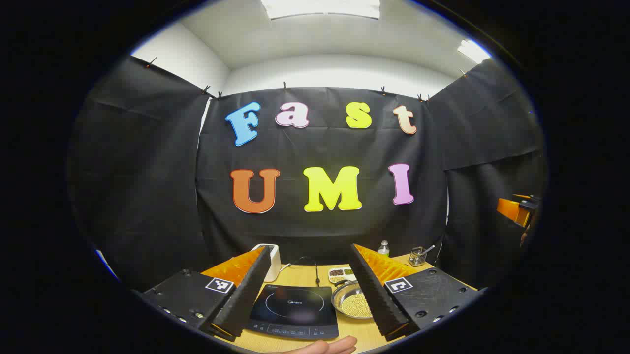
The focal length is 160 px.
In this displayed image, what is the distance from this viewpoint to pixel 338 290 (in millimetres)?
415

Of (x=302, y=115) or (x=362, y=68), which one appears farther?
(x=362, y=68)

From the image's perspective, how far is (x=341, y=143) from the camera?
95.1 cm

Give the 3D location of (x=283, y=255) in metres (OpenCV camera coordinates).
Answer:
(-0.182, 0.518, 0.827)

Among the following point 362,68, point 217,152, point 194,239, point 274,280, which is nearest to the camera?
point 274,280

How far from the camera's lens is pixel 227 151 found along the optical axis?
91.9cm

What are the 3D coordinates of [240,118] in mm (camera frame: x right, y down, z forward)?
(-524, -492, 953)

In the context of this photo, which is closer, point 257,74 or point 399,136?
point 399,136

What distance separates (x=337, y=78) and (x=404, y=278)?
5.270 feet

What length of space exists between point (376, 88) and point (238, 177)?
1.352 meters

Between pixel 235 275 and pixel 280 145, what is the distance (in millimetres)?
931

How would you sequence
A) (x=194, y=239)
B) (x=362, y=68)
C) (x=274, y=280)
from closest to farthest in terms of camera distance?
1. (x=274, y=280)
2. (x=194, y=239)
3. (x=362, y=68)

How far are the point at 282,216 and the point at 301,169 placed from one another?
0.332m

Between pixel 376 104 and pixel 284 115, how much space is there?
68.6 centimetres

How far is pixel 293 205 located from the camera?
2.918 feet

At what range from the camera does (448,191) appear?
794 millimetres

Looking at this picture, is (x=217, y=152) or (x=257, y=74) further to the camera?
(x=257, y=74)

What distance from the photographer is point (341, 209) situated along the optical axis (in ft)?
2.929

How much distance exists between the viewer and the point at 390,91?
3.413 feet

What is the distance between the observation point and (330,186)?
0.917 meters

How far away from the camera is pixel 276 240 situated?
0.841m

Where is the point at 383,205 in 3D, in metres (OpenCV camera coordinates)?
(0.418, 0.175, 0.870)

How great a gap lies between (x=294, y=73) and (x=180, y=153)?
139.7 centimetres
